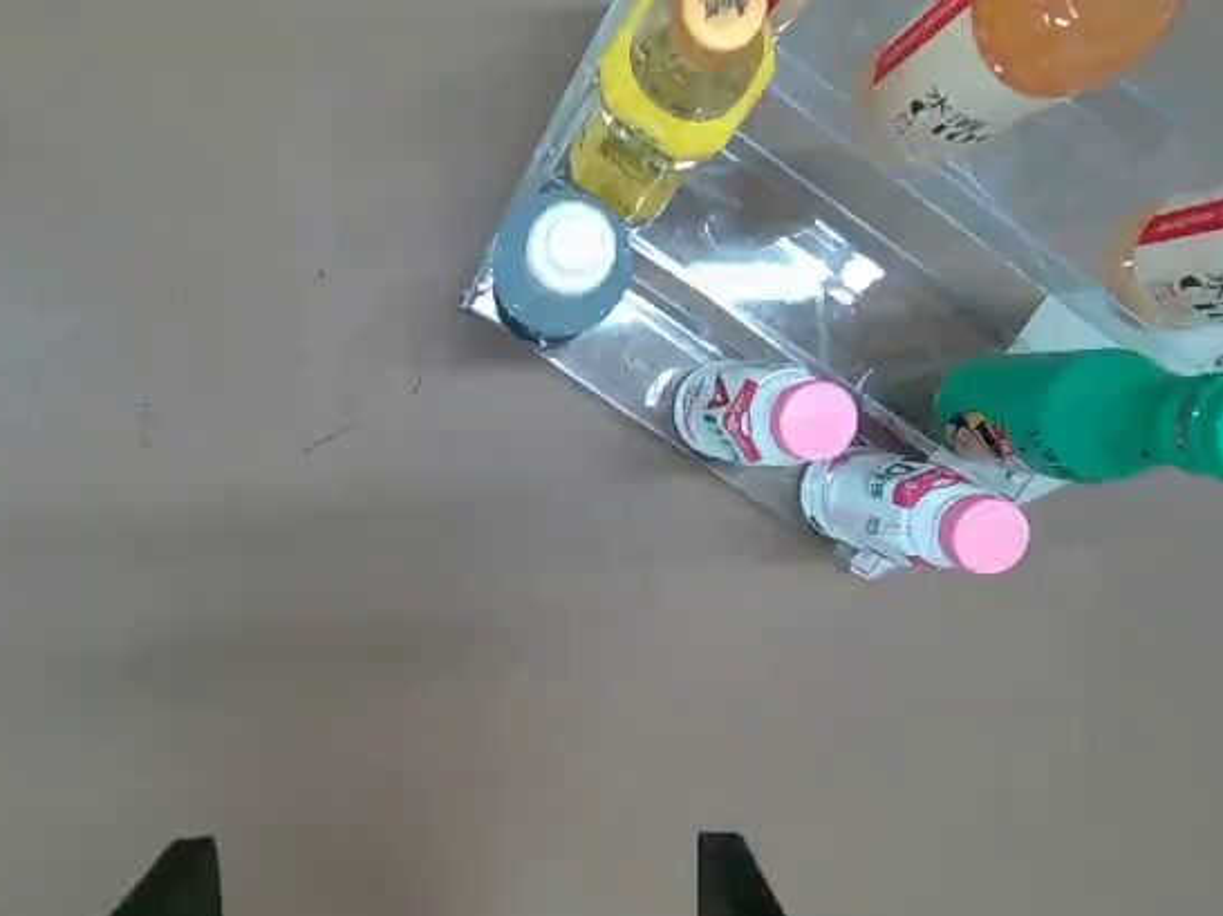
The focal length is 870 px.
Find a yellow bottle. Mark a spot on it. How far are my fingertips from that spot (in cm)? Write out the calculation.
Where the fingertips would meet: at (466, 845), depth ≈ 15.6 cm
Yellow bottle: at (686, 66), depth ≈ 30.5 cm
Forward = object depth - fingertip depth = 30.5 - 15.6 = 14.9 cm
Right of the fingertips ≈ 7.0 cm
Down from the fingertips ≈ -22.3 cm
Straight-line distance = √(forward² + right² + down²) = √(14.9² + 7.0² + (-22.3)²) = 27.7 cm
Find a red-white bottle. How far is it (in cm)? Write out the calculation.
Location: (917, 513)
Edge pixels: (899, 560), (931, 464)
Apparent size = √((931 - 899)² + (560 - 464)²) = 101 px
Real size ≈ 5.7 cm
Distance = focal length × real size / apparent size = 870 × 5.7 / 101 = 49.1 cm
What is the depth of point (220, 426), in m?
0.613
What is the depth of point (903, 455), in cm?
55.1
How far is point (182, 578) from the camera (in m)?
0.632
